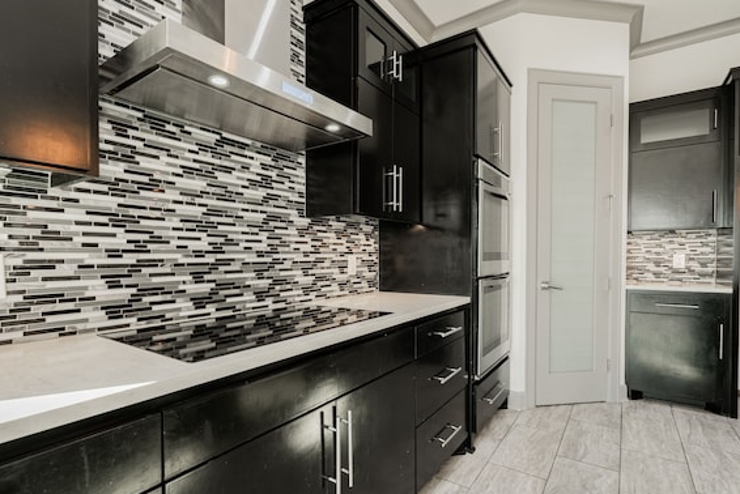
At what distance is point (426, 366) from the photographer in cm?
180

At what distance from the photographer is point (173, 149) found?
1435mm

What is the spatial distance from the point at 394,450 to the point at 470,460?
890 millimetres

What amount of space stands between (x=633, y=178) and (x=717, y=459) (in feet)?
6.76

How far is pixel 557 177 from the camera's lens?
9.99ft

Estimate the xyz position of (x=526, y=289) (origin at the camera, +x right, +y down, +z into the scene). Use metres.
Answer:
(1.16, 0.32, 2.95)

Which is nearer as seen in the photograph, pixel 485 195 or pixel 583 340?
pixel 485 195

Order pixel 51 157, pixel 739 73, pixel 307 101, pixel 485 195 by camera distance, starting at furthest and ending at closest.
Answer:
pixel 739 73 → pixel 485 195 → pixel 307 101 → pixel 51 157

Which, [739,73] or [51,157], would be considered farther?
[739,73]

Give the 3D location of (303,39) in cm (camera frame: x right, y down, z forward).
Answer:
(-35, -108, 207)

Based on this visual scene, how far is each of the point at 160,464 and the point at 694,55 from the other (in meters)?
4.64

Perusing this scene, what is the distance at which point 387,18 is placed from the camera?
2111mm

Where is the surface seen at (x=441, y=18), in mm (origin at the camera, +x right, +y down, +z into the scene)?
(566, -1830, 3229)

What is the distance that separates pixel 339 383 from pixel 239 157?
41.1 inches

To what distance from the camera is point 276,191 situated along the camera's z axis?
6.08 feet

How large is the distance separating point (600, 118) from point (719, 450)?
7.62 feet

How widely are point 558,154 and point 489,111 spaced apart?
83 centimetres

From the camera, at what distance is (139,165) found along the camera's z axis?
1333mm

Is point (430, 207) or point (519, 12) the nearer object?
point (430, 207)

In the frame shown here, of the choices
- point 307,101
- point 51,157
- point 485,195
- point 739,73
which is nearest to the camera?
point 51,157

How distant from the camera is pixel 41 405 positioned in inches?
24.5

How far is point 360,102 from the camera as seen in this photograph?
1911 mm

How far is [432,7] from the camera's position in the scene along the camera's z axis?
10.0 feet
